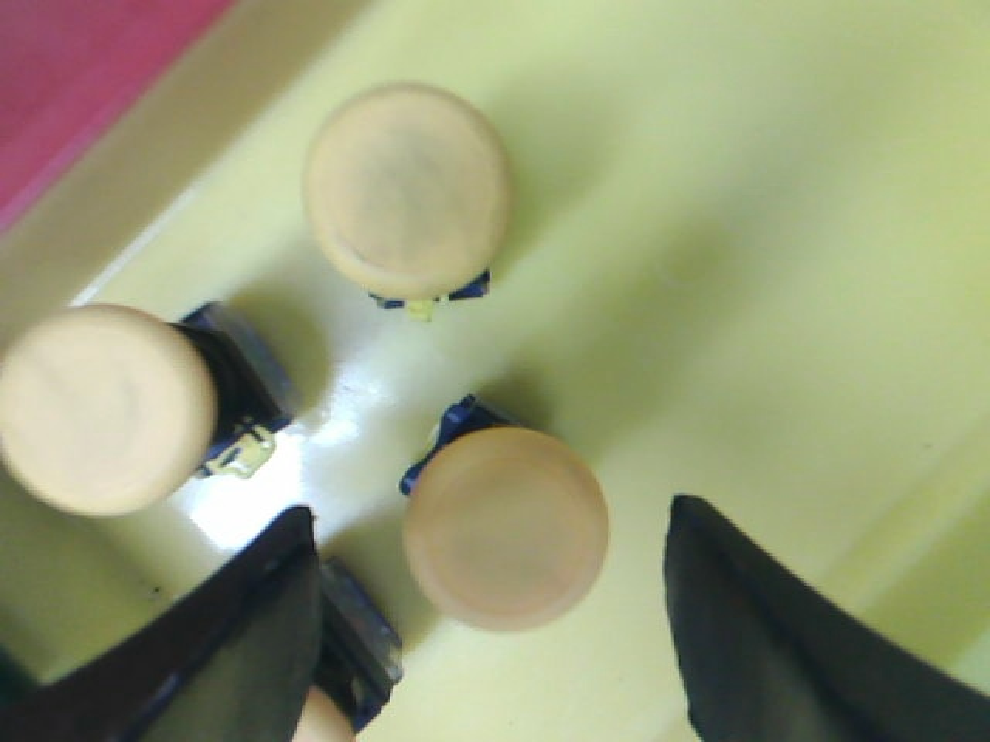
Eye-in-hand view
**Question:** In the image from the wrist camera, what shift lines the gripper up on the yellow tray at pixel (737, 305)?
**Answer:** right by 66 mm, then up by 7 mm

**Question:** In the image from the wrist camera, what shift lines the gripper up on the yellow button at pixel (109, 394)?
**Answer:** left by 72 mm, then up by 16 mm

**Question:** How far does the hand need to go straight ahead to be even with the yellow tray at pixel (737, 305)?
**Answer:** 111 mm

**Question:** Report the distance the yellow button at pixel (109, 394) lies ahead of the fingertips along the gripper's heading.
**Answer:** 28 mm

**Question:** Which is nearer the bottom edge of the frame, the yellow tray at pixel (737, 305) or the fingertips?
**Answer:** the fingertips

